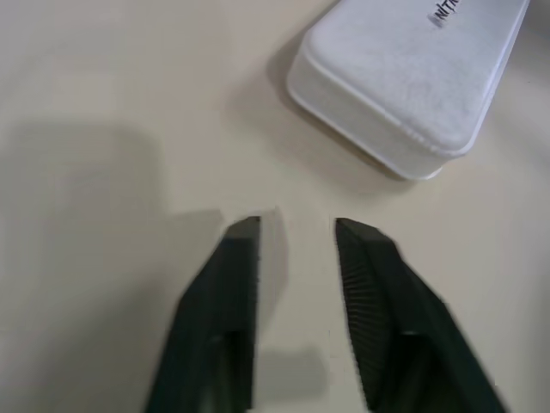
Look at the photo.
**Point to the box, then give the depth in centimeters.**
x=412, y=77, 12.6 centimetres

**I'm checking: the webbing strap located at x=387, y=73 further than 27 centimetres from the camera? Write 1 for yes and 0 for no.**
webbing strap not visible

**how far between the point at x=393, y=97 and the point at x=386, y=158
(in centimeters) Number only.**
2.6

